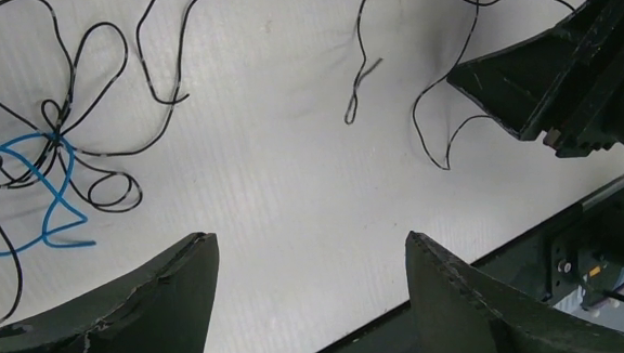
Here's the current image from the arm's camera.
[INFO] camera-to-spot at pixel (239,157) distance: 27.2 centimetres
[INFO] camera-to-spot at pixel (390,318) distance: 36.8 centimetres
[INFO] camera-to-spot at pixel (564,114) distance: 25.9 centimetres
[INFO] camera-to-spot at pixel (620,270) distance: 48.9 centimetres
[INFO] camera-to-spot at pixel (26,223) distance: 22.6 centimetres
